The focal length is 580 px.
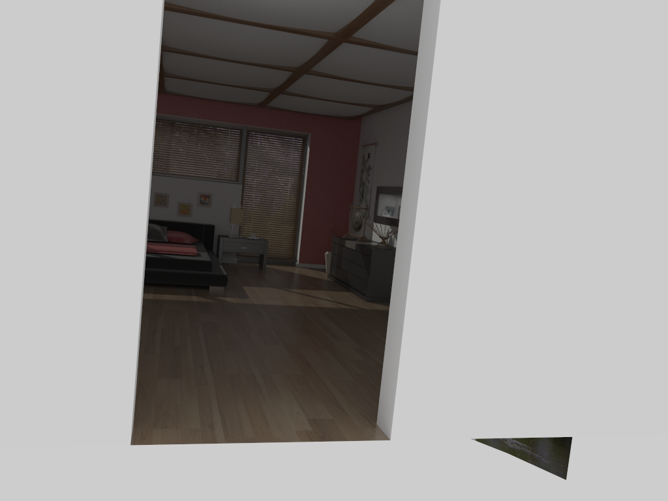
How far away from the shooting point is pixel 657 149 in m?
3.04

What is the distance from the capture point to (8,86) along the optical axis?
2.21m

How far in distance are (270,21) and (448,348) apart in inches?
107

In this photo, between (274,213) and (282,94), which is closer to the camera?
(282,94)

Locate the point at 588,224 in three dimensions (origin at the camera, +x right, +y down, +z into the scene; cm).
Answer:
(131, -14, 298)

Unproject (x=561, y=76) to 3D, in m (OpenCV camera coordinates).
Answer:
(1.12, -0.85, 2.84)

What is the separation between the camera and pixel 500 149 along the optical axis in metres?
2.80

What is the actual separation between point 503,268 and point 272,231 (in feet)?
21.6

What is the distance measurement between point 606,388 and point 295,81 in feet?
14.9

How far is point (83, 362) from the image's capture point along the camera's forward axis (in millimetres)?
2398

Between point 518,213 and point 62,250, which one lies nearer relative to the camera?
point 62,250

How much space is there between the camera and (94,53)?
2277mm

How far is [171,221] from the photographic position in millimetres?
8348

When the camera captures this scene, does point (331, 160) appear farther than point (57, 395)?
Yes

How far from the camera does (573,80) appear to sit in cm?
286

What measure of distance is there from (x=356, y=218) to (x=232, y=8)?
4348 millimetres

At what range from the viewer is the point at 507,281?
2893mm

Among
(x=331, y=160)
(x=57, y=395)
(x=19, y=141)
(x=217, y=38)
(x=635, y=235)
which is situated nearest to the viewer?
(x=19, y=141)

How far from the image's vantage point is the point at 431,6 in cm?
273

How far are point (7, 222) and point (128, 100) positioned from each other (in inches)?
26.4

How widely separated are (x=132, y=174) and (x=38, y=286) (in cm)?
58

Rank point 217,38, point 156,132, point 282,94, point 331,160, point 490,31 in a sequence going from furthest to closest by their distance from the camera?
point 331,160 → point 156,132 → point 282,94 → point 217,38 → point 490,31

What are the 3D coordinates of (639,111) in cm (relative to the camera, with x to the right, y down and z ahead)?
(158, -72, 299)
